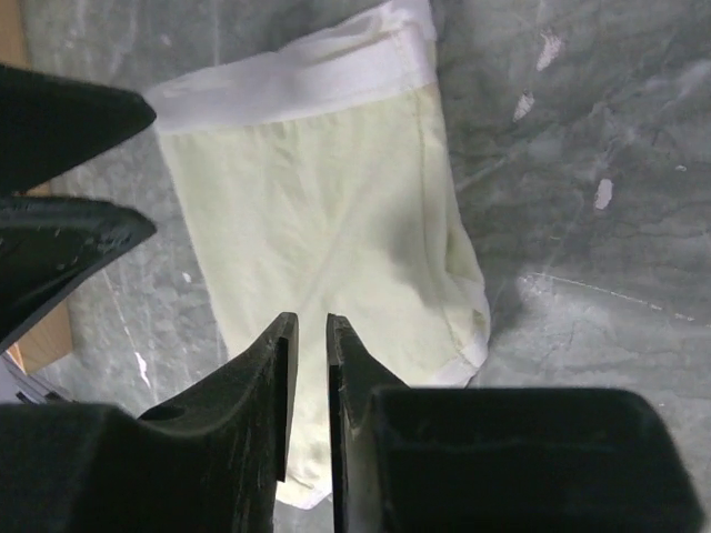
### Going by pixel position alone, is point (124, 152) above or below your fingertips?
above

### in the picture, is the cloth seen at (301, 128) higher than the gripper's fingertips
yes

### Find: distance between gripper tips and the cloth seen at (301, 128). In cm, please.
7.4 centimetres

